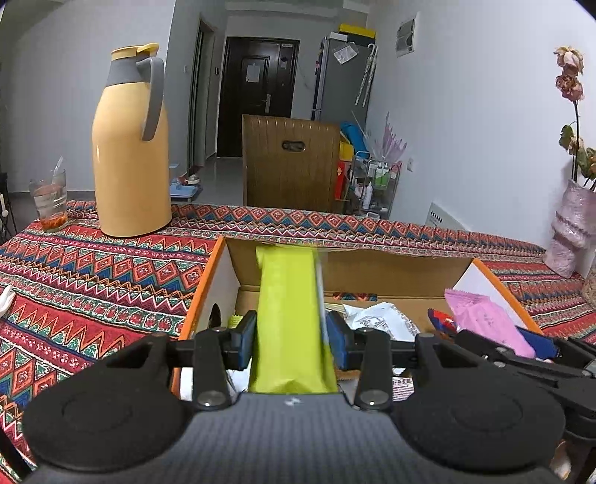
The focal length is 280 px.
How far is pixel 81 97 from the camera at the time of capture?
6.059 ft

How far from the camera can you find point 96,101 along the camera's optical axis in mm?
1908

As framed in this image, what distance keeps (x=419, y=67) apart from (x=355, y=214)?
120.1 cm

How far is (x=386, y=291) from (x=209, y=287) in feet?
0.71

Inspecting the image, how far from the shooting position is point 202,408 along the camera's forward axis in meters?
0.06

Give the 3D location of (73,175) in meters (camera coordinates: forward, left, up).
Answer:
(2.231, 2.367, 0.791)

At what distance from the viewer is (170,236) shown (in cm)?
41.2

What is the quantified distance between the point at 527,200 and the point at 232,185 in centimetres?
286.9

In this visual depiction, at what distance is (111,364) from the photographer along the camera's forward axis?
0.225 ft

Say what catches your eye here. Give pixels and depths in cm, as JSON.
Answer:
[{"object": "long green packet", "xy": [290, 316], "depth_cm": 13.8}]

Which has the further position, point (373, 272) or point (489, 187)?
point (489, 187)

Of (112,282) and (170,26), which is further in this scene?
(170,26)

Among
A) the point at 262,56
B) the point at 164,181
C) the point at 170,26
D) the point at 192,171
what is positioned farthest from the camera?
the point at 262,56

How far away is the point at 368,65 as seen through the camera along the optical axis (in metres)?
2.34

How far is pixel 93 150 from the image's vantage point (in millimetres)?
334

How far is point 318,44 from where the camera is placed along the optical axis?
3.52m

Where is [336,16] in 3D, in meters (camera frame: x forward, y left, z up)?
(3.002, -0.633, 3.421)

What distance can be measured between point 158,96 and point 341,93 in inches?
105.72
